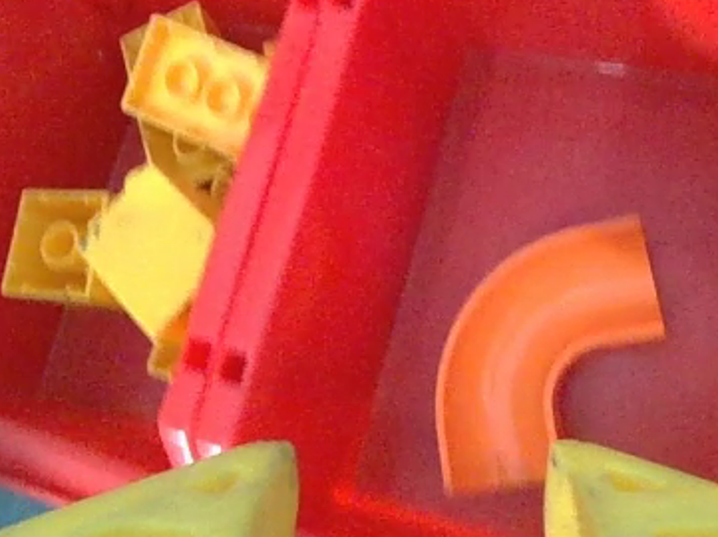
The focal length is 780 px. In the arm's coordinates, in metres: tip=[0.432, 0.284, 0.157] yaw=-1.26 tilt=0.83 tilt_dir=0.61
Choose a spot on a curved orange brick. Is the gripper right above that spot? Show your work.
Curved orange brick: at (541, 343)
Spot straight below the gripper: (571, 464)
Gap right in the image: about -0.004 m
Gap up in the image: about 0.032 m
Image right, in the arm's axes = (cos(yaw), sin(yaw)) = (cos(-1.26), sin(-1.26)) = (0.306, -0.952)
Image up, in the arm's axes = (-sin(yaw), cos(yaw)) = (0.952, 0.306)
Move = gap right * image right + gap up * image up = -0.004 * (0.306, -0.952) + 0.032 * (0.952, 0.306) = (0.029, 0.014) m
Goal = tip + move = (0.432, 0.284) + (0.029, 0.014) = (0.461, 0.298) m
Distance to move = sqrt(0.029^2 + 0.014^2) = 0.032 m
Lined up (within 0.02 m)? 0.032 >= 0.02, so no
